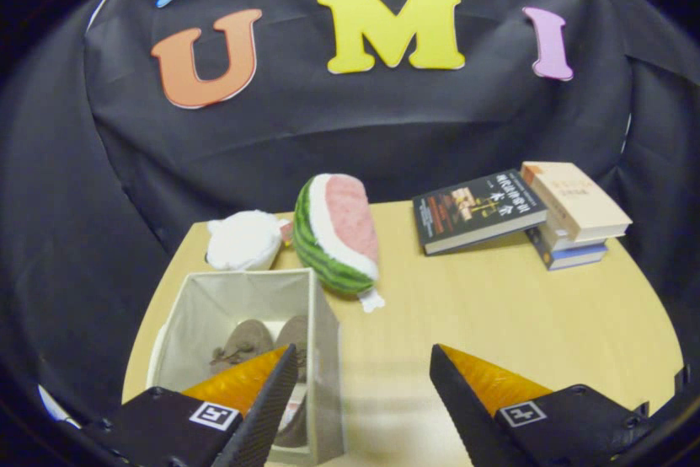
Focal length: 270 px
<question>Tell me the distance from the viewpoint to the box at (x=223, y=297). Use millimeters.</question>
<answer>372mm</answer>
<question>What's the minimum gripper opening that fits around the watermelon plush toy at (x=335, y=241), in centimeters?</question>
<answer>14.4cm</answer>
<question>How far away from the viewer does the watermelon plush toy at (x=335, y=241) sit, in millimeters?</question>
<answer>429mm</answer>
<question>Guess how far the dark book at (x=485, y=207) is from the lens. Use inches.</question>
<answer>20.6in</answer>
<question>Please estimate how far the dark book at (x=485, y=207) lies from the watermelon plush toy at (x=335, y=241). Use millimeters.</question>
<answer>314mm</answer>
